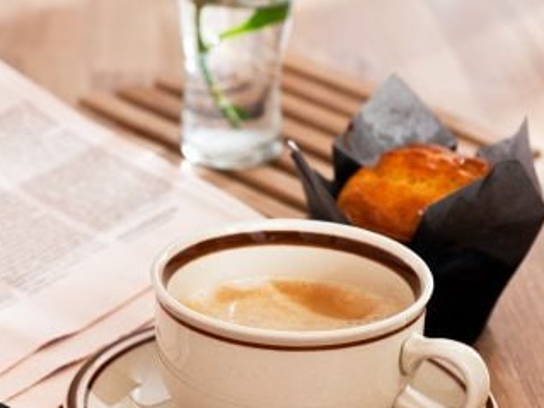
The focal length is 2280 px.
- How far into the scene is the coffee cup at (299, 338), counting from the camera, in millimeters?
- Maybe 740 millimeters.
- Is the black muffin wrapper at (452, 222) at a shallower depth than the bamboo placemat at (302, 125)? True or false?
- true
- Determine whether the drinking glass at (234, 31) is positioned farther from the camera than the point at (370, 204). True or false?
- true
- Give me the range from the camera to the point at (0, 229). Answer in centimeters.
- Roughly 97.3 centimeters.
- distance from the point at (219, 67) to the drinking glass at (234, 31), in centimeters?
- The distance is about 2.0 centimeters.
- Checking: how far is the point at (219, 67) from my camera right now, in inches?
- Its depth is about 40.8 inches.
